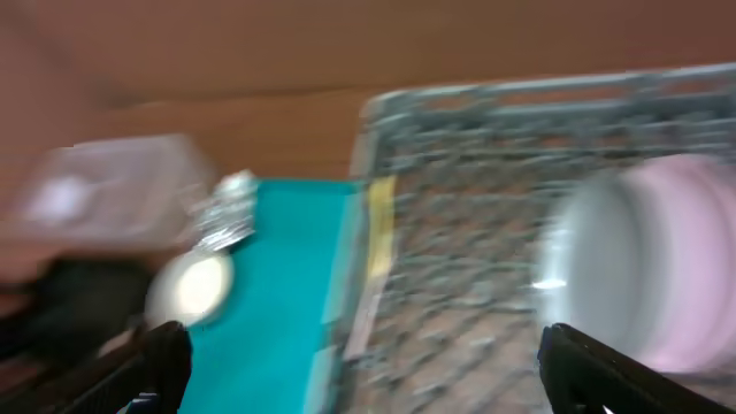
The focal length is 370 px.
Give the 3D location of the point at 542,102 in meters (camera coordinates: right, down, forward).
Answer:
(0.236, -0.136, 0.494)

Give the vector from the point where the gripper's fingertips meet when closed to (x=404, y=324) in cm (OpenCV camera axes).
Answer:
(5.1, 11.8, 37.9)

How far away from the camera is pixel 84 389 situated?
0.200 ft

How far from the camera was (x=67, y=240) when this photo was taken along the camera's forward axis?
0.772 metres

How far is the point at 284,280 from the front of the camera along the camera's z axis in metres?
0.566

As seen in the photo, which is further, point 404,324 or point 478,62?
point 478,62

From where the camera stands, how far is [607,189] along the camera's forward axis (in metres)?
0.351

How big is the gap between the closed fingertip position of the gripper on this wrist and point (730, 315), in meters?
0.294

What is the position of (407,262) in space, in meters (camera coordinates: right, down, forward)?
(0.058, 0.078, 0.505)

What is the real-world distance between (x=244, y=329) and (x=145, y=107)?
66.8cm

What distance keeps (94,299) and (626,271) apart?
806mm

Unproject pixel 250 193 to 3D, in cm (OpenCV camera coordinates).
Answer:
(-19.2, -1.9, 62.5)

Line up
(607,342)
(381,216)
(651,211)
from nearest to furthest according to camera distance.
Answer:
1. (651,211)
2. (607,342)
3. (381,216)

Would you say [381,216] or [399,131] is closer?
[381,216]

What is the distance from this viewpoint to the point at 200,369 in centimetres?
54.4

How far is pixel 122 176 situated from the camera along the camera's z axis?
808 mm

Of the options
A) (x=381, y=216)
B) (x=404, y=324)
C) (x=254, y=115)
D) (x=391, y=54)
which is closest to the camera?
(x=404, y=324)

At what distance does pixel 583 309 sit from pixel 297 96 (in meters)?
0.618

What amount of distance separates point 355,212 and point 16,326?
669mm

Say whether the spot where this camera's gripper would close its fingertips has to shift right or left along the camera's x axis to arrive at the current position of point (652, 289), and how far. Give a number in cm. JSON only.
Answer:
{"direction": "right", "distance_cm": 21.3}

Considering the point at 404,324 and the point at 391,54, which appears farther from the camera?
the point at 391,54

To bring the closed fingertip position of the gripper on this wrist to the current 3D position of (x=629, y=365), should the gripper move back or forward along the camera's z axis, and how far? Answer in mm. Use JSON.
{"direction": "back", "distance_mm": 26}

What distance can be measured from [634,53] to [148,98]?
1.021 meters

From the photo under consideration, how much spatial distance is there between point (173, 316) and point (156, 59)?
551 millimetres

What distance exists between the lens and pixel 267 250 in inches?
23.68

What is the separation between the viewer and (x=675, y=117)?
0.449 meters

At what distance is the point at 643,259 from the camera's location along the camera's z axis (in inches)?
11.69
